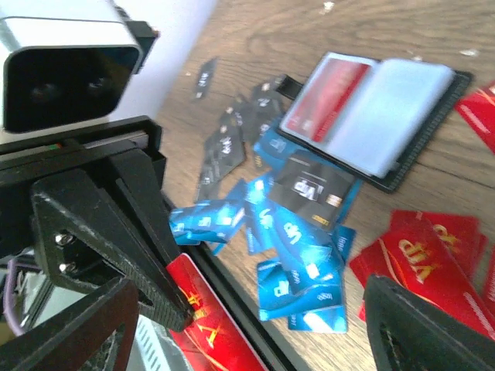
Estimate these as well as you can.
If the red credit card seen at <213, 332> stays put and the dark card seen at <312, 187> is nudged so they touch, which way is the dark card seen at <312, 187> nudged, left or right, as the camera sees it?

Left.

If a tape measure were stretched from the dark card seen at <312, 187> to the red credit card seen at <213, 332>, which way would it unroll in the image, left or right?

Left.

